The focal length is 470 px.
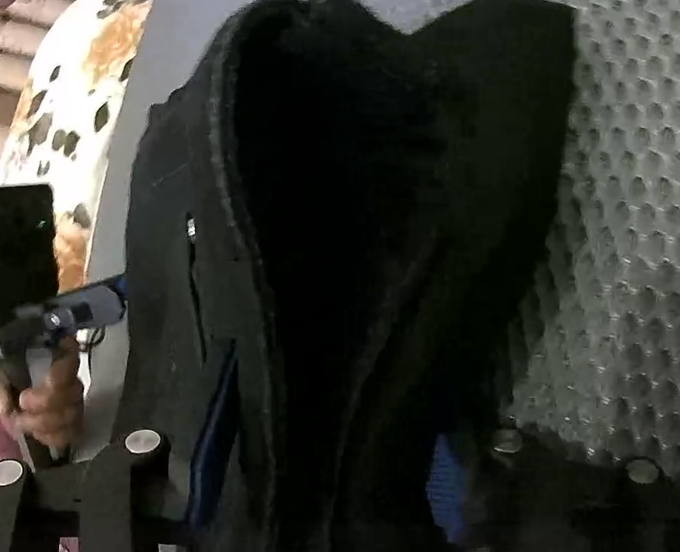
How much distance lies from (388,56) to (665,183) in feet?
0.206

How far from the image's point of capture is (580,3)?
0.089 meters

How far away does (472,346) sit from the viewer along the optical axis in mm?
91

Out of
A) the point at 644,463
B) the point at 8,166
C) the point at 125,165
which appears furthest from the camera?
the point at 8,166

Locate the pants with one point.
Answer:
(385,184)

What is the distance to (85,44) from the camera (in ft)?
2.394

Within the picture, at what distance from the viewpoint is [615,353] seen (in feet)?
0.263

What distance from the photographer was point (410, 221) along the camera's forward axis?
0.091 meters

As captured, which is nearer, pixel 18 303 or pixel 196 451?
pixel 196 451

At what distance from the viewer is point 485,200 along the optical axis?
8.6cm

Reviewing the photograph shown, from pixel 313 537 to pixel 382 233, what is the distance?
0.060 m

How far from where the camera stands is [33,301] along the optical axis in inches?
10.49

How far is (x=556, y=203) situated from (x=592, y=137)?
0.017m

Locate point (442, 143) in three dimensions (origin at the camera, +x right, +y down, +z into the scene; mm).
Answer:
(21, -26, 91)

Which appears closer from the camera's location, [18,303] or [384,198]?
[384,198]

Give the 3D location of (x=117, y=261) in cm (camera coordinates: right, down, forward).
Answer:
(-24.8, -1.3, 48.9)

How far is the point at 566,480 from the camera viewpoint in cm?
6.6
